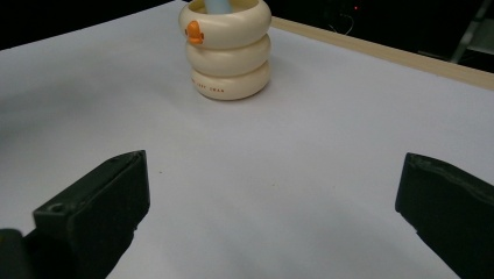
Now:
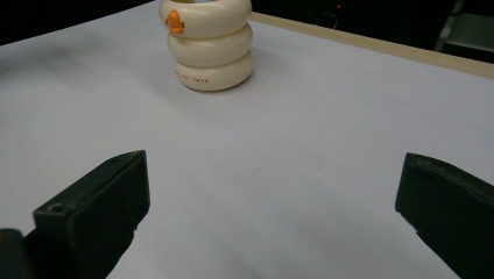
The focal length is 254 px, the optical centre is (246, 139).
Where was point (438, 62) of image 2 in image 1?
[460, 75]
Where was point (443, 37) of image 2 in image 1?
[464, 43]
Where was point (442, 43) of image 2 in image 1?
[462, 50]
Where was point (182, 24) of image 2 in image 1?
[201, 36]
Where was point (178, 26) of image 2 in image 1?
[198, 36]
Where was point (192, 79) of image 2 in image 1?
[209, 88]
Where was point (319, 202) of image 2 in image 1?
[333, 223]
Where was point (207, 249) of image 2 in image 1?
[221, 265]
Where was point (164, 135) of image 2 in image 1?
[180, 144]
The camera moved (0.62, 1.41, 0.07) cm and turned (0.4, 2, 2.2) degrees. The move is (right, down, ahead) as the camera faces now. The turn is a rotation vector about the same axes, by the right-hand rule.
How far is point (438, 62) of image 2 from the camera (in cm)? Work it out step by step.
Same point in image 1: (460, 75)
Lens distortion: small
With the camera's turn undone = (460, 75) rotated by (-0.4, -2, -2.2) degrees = (442, 71)
Disparity in y = 71 - 62 = 9 px, too small to triangulate
Estimated depth ~ 37.1 cm
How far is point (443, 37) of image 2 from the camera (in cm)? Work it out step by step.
Same point in image 1: (464, 43)
Lens distortion: small
With the camera's turn undone = (464, 43) rotated by (-0.4, -2, -2.2) degrees = (445, 40)
Disparity in y = 40 - 37 = 3 px, too small to triangulate
Estimated depth ~ 127.3 cm
